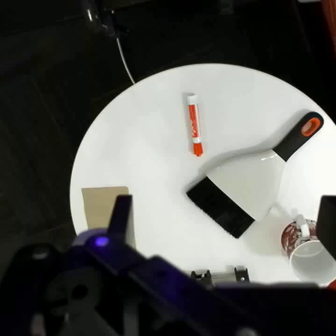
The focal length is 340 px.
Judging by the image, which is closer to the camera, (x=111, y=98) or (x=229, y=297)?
(x=229, y=297)

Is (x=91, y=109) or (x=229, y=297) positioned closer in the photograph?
(x=229, y=297)

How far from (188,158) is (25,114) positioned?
0.998 metres

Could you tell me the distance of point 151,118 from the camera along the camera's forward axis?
68.0cm

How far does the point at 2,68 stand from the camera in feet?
4.568

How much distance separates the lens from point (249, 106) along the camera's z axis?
0.654m

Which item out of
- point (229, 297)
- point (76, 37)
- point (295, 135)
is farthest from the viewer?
point (76, 37)

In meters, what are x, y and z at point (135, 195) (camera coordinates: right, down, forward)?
(-0.069, 0.059, 0.733)

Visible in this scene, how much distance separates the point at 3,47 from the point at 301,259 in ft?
4.356

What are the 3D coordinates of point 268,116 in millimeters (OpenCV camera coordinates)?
(191, -98, 656)

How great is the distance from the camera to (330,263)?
675 millimetres

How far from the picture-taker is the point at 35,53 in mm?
1360

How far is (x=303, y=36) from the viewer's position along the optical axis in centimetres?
126.4

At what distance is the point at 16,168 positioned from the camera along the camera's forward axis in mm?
1505

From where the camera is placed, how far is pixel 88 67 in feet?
4.416

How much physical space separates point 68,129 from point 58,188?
0.271 m

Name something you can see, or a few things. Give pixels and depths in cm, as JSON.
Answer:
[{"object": "patterned ceramic mug", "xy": [308, 256], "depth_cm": 72.0}, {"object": "hand brush", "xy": [250, 179], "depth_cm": 67.1}, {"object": "red-and-white Expo marker", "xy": [194, 125], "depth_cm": 66.5}, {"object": "brown paper sheet", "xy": [102, 205], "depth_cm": 74.4}, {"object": "round white table", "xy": [148, 153], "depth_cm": 70.2}]

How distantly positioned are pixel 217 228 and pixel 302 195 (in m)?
0.185
